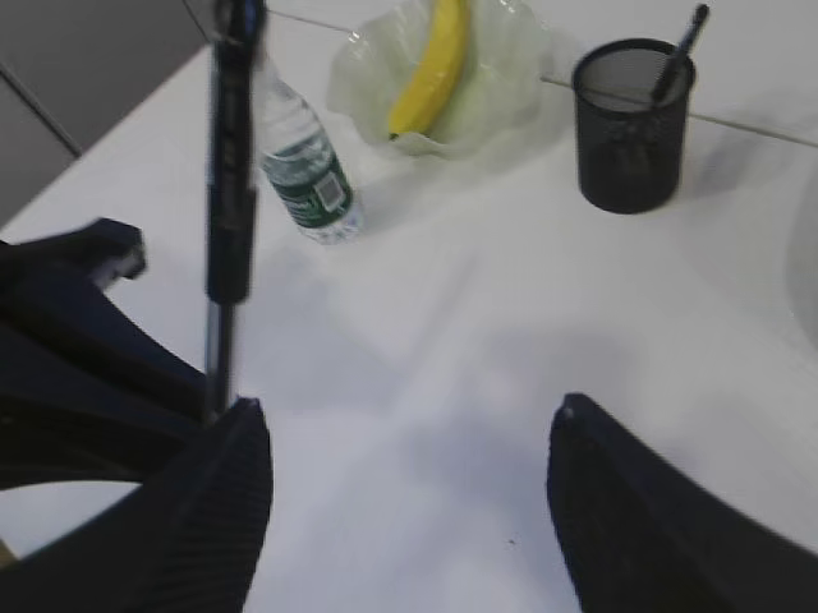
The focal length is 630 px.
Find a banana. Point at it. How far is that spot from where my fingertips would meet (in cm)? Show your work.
Where the fingertips would meet: pixel (405, 413), depth ~ 12.1 cm
Banana: pixel (435, 65), depth ~ 62.3 cm
Forward = object depth - fingertip depth = 62.3 - 12.1 = 50.2 cm
Right of the fingertips ~ 2.5 cm
Down from the fingertips ~ -23.9 cm
Straight-line distance = sqrt(forward**2 + right**2 + down**2) = sqrt(50.2**2 + 2.5**2 + (-23.9)**2) = 55.7 cm
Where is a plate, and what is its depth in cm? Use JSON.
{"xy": [511, 90], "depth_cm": 61.9}
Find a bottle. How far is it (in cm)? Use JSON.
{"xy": [308, 179], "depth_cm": 50.5}
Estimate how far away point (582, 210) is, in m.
0.523
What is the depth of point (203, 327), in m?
0.554
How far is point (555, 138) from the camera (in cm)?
57.7
